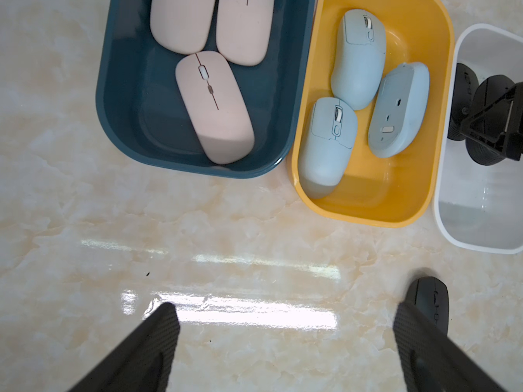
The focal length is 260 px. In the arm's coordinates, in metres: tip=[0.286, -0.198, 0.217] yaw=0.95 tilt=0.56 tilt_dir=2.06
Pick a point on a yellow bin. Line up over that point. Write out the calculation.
Yellow bin: pixel (383, 193)
Spot straight below the gripper: (239, 223)
Offset right in the picture ≈ 0.181 m
Offset up in the picture ≈ 0.030 m
Picture right, in the arm's axes = (cos(yaw), sin(yaw)) = (cos(0.95), sin(0.95)) = (0.582, 0.813)
Picture up, in the arm's axes = (-sin(yaw), cos(yaw)) = (-0.813, 0.582)
Move = offset right × picture right + offset up × picture up = 0.181 × (0.582, 0.813) + 0.030 × (-0.813, 0.582) = (0.081, 0.165) m
Target = tip + move = (0.286, -0.198) + (0.081, 0.165) = (0.367, -0.033) m
Distance to move = √(0.081² + 0.165²) = 0.184 m
Lined up to begin with (within 0.02 m)? 0.184 ≥ 0.02, so no
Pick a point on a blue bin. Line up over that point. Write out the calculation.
Blue bin: pixel (142, 113)
Spot straight below the gripper: (239, 223)
Offset right in the picture ≈ -0.097 m
Offset up in the picture ≈ 0.109 m
Picture right, in the arm's axes = (cos(yaw), sin(yaw)) = (cos(0.95), sin(0.95)) = (0.582, 0.813)
Picture up, in the arm's axes = (-sin(yaw), cos(yaw)) = (-0.813, 0.582)
Move = offset right × picture right + offset up × picture up = -0.097 × (0.582, 0.813) + 0.109 × (-0.813, 0.582) = (-0.145, -0.015) m
Target = tip + move = (0.286, -0.198) + (-0.145, -0.015) = (0.141, -0.213) m
Distance to move = √((-0.145)² + (-0.015)²) = 0.146 m
Lined up to begin with (within 0.02 m)? 0.146 ≥ 0.02, so no
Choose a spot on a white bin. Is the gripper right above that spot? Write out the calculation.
White bin: pixel (487, 199)
Spot straight below the gripper: (239, 223)
Offset right in the picture ≈ 0.353 m
Offset up in the picture ≈ 0.018 m
Picture right, in the arm's axes = (cos(yaw), sin(yaw)) = (cos(0.95), sin(0.95)) = (0.582, 0.813)
Picture up, in the arm's axes = (-sin(yaw), cos(yaw)) = (-0.813, 0.582)
Move = offset right × picture right + offset up × picture up = 0.353 × (0.582, 0.813) + 0.018 × (-0.813, 0.582) = (0.191, 0.297) m
Target = tip + move = (0.286, -0.198) + (0.191, 0.297) = (0.477, 0.099) m
Distance to move = √(0.191² + 0.297²) = 0.353 m
Lined up (within 0.02 m)? 0.353 ≥ 0.02, so no
